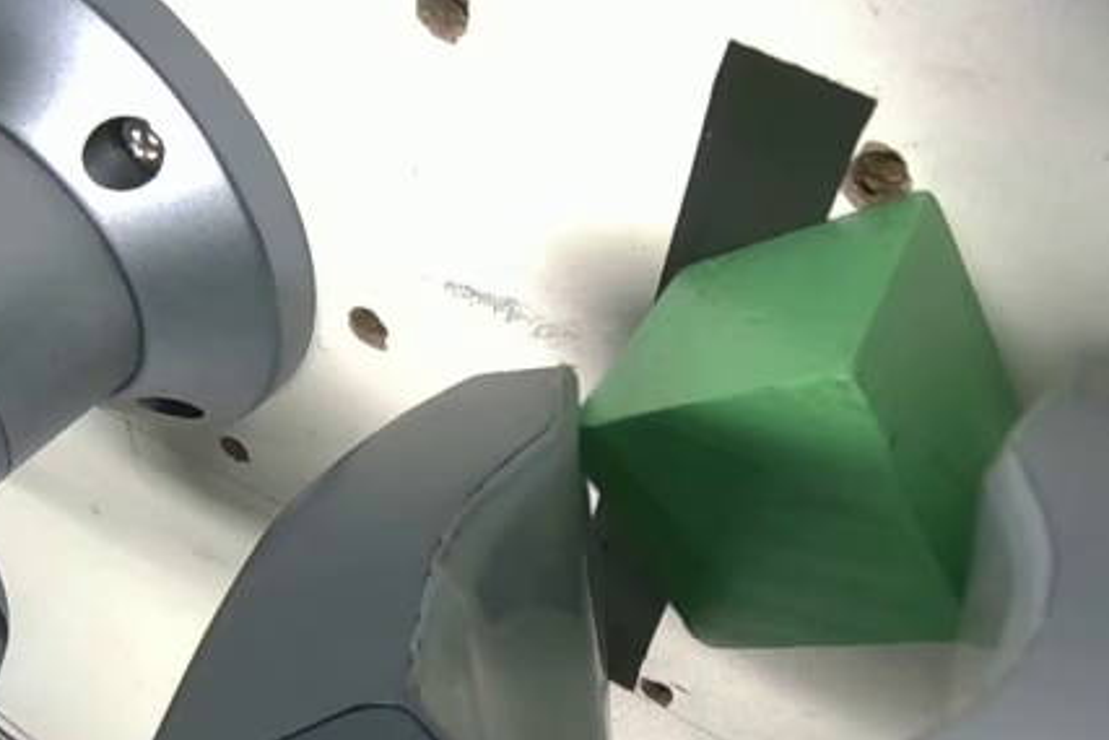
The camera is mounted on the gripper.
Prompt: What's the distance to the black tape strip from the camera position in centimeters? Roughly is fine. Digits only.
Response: 13

